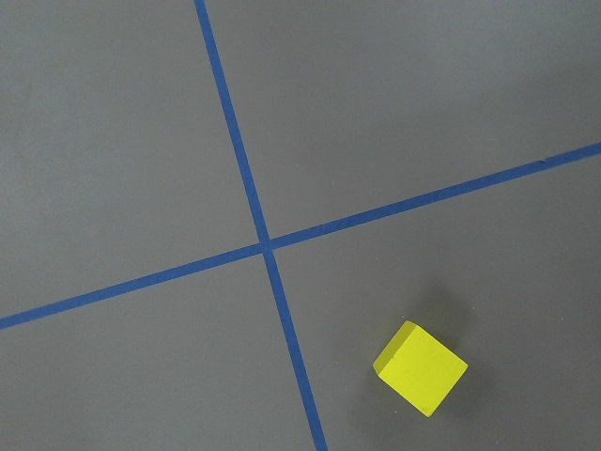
what depth is the point at <429, 174> at
Answer:
40.6 cm
How far is the point at <128, 317> from me, looking through this camera?
Answer:
40.3 cm
How far does the point at <38, 234> lie from the point of view of this shot?
Answer:
42.0 cm
What distance is the point at <118, 420> from the camera at?
Answer:
39.1 cm
How far is the point at <429, 174> from the point at <118, 420>?
Answer:
36.1 cm
